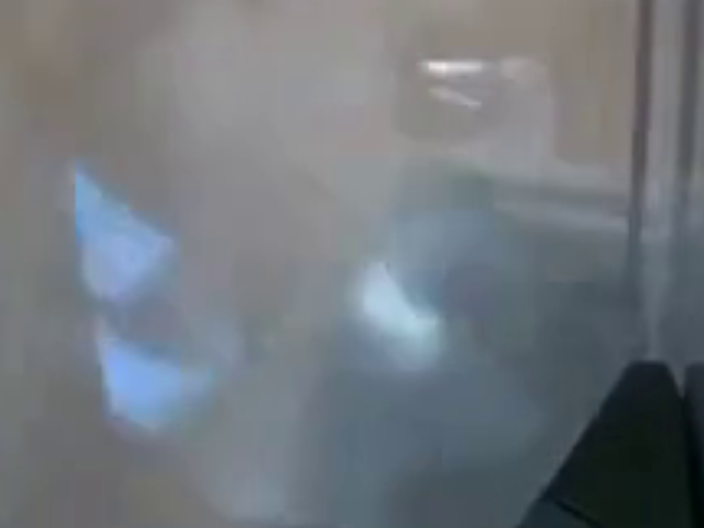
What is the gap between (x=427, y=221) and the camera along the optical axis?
0.175m

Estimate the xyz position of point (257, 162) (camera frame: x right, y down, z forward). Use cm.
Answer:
(-1.5, -1.7, 18.3)

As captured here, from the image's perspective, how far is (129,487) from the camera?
0.204 metres

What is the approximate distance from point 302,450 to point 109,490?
39mm

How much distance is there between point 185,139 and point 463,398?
0.064 meters

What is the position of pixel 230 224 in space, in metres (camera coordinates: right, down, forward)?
(-0.020, -0.007, 0.187)

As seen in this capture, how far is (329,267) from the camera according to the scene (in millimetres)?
183

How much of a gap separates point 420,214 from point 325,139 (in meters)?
0.020

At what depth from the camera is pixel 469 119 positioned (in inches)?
6.66

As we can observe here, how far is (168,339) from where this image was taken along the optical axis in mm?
197

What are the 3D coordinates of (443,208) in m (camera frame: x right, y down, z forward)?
(0.015, -0.009, 0.174)

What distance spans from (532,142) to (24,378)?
0.105 metres

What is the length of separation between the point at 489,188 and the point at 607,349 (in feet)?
0.105

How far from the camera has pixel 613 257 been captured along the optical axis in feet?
0.535

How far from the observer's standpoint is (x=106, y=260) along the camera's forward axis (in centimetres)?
19.7

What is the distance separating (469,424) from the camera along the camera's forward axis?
7.01 inches

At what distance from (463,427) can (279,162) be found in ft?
0.177

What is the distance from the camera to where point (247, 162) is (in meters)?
0.184
